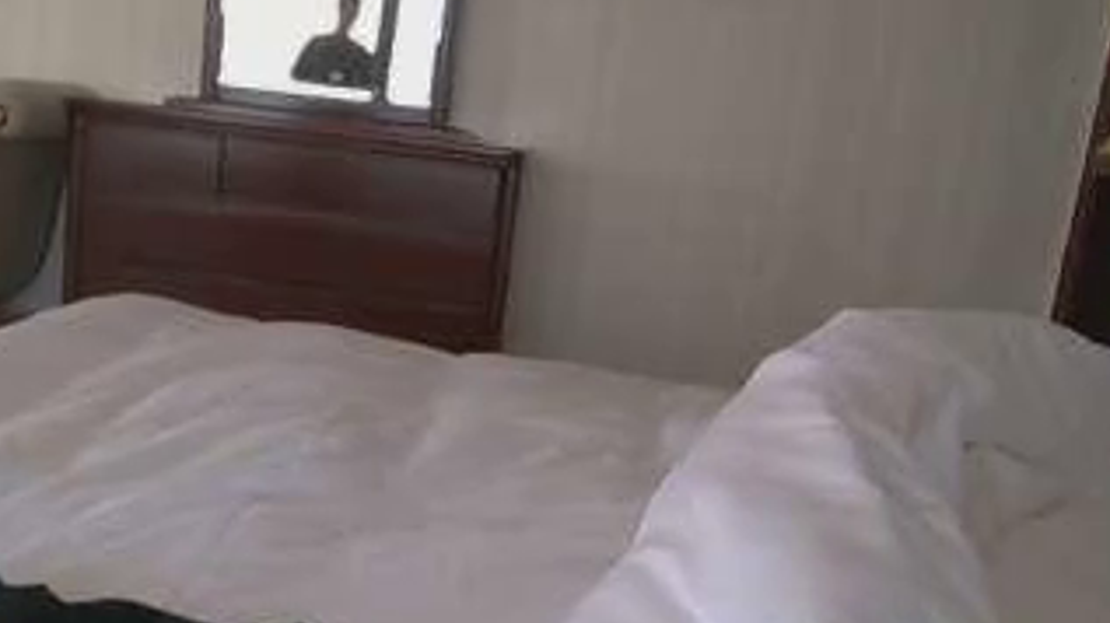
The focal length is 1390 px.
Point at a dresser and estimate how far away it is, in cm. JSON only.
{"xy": [239, 211], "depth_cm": 345.3}
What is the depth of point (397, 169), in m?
3.41
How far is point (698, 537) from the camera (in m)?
0.58
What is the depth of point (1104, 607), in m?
0.91
